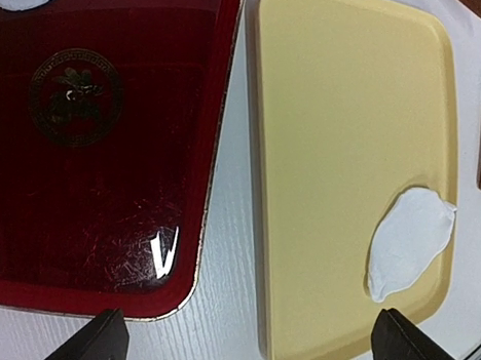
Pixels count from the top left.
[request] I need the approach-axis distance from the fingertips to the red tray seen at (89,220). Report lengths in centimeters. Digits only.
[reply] 8.5
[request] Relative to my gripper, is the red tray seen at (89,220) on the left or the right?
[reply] left
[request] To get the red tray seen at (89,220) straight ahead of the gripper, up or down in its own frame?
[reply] down
